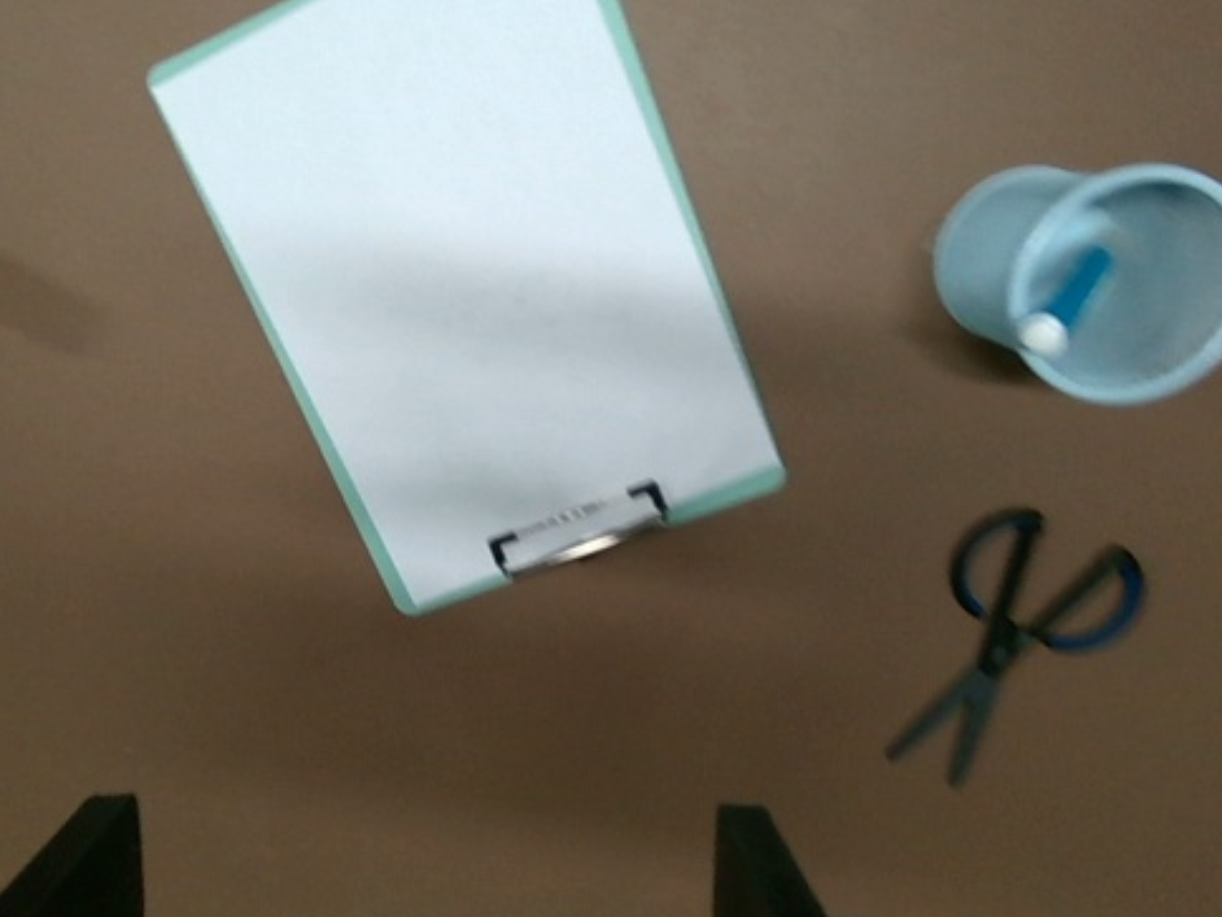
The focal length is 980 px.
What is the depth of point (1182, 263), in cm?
39.8
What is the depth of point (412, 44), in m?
0.459
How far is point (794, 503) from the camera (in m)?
0.509
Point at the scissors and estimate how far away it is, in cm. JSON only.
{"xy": [998, 647], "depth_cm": 51.9}
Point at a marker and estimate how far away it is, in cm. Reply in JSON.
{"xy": [1074, 296], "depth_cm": 41.9}
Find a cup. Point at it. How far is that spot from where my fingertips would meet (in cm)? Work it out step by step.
Where the fingertips would meet: pixel (437, 827), depth: about 16.4 cm
Cup: pixel (1175, 215), depth: about 39.0 cm
Forward = object depth - fingertip depth = 39.0 - 16.4 = 22.6 cm
Right of the fingertips: about 28.3 cm
Down from the fingertips: about -16.3 cm
Straight-line distance = sqrt(forward^2 + right^2 + down^2) = sqrt(22.6^2 + 28.3^2 + (-16.3)^2) = 39.7 cm
